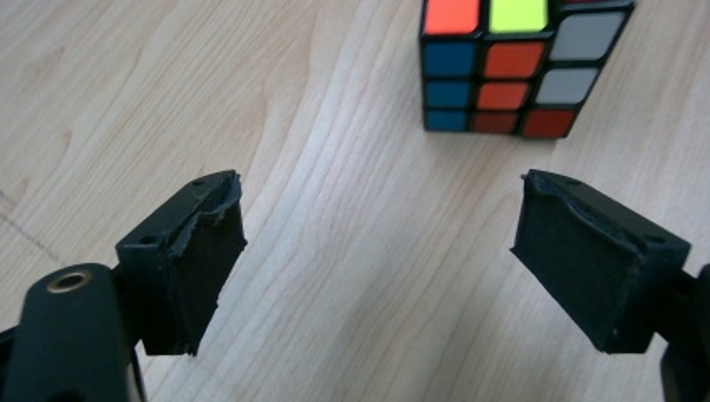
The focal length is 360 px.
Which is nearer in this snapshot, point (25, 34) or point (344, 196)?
point (344, 196)

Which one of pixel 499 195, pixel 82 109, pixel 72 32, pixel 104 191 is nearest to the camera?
pixel 499 195

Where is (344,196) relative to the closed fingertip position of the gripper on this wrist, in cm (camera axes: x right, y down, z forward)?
(-1.5, -0.4, 4.9)

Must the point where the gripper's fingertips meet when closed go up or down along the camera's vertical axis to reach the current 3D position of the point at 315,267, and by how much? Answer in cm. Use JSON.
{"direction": "down", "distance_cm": 2.5}

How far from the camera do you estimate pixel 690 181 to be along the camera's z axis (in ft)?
0.436

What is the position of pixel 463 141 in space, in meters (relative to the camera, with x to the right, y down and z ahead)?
(0.047, -0.026, 0.159)

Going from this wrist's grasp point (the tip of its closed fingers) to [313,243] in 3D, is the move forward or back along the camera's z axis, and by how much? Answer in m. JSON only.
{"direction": "forward", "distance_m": 0.043}

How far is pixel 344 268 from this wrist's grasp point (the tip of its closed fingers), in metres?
0.047

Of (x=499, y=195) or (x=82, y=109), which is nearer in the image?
(x=499, y=195)

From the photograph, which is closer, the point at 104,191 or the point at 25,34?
the point at 104,191

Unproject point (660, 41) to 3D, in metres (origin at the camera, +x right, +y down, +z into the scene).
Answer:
(0.134, -0.070, 0.158)

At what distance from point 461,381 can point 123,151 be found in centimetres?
19.7

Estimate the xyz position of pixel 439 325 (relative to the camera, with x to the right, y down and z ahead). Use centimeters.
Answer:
(3.1, 4.6, 13.3)

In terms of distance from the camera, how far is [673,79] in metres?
0.150

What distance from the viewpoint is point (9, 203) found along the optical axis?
19.5cm

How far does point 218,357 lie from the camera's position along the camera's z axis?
14.4 centimetres

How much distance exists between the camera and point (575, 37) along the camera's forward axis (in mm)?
110

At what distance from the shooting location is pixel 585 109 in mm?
153

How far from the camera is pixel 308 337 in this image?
5.52 inches

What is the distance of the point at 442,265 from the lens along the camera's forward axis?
141mm

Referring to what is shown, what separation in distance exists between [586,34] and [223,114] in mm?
162

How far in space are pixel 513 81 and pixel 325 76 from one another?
9.6cm

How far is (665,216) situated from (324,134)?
5.50 inches

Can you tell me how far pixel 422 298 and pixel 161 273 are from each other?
9.7 cm

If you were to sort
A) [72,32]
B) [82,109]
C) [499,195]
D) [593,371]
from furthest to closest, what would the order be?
[72,32]
[82,109]
[499,195]
[593,371]

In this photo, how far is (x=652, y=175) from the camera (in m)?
0.137

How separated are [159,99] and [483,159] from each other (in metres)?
0.177
